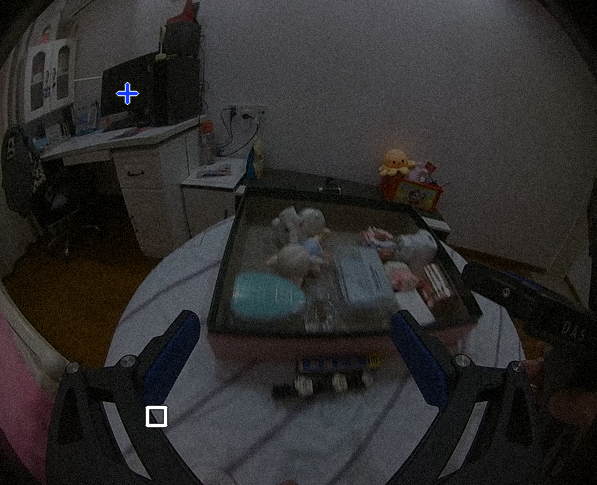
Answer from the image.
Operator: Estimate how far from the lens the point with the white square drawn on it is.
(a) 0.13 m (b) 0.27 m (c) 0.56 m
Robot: a
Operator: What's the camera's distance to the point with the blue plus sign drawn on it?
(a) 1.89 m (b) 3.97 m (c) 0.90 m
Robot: c
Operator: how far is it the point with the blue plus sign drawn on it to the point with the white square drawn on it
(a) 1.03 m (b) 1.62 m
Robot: b
